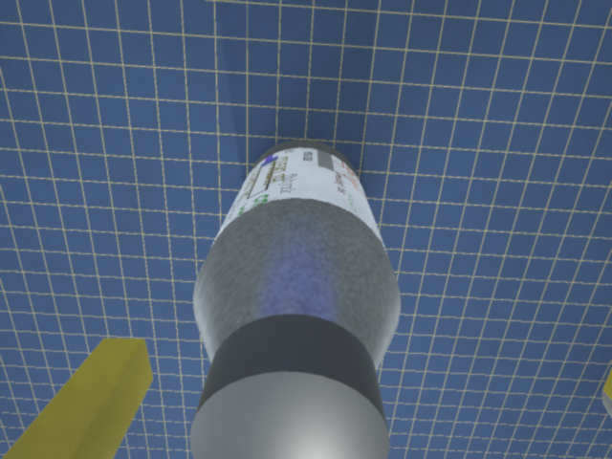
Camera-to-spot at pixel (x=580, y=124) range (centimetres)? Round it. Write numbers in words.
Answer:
fifteen centimetres
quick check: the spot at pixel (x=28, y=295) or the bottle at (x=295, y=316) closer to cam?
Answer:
the bottle at (x=295, y=316)
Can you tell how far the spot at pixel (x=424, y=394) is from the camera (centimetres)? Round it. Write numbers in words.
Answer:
twenty-one centimetres
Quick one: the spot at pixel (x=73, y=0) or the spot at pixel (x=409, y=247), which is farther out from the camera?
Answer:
the spot at pixel (x=409, y=247)
